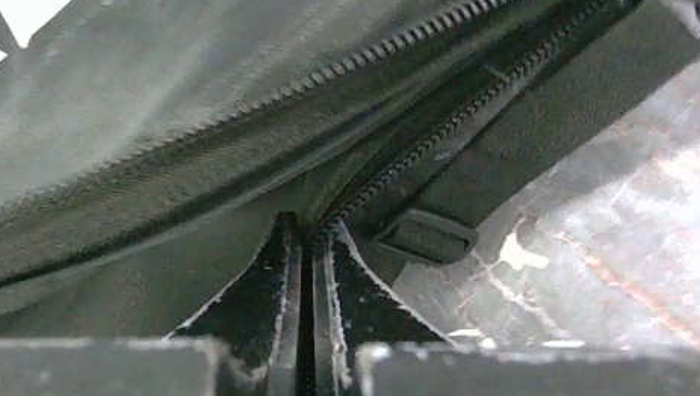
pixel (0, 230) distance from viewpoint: 117 mm
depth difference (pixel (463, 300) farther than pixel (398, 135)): 30 mm
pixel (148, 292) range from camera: 168 mm
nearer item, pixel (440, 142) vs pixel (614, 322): Pixel (440, 142)
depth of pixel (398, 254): 147 mm
